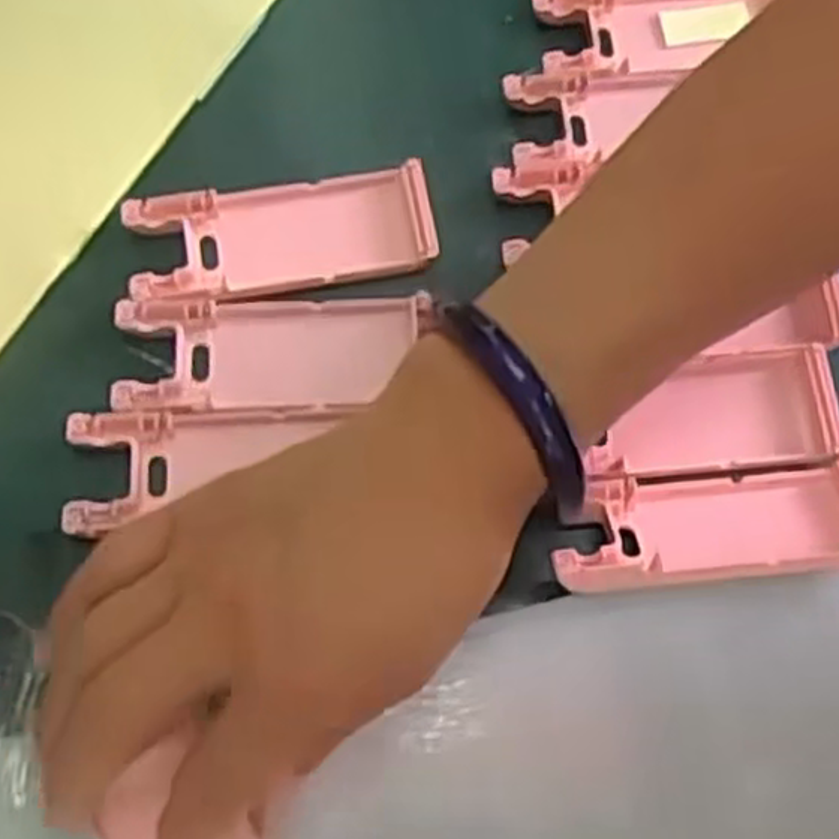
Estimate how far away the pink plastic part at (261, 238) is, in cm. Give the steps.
Edges: (128, 281), (437, 236)
Real size ≈ 10.9 cm
Size in the image = sqrt((437 - 128)^2 + (281 - 236)^2) = 312 px
Focal length ≈ 1080 px
Depth = focal length * real size / size in the image = 1080 * 10.9 / 312 = 37.7 cm
